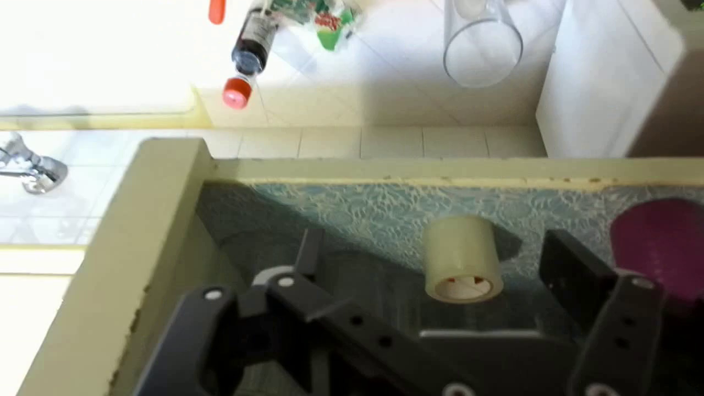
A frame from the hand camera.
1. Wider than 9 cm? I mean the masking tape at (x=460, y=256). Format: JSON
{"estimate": false}
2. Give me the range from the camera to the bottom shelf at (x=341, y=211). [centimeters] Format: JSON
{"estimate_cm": 31.6}
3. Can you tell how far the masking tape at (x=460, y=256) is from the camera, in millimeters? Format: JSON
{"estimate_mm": 305}
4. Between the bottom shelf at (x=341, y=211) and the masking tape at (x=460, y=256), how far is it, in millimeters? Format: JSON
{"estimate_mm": 97}
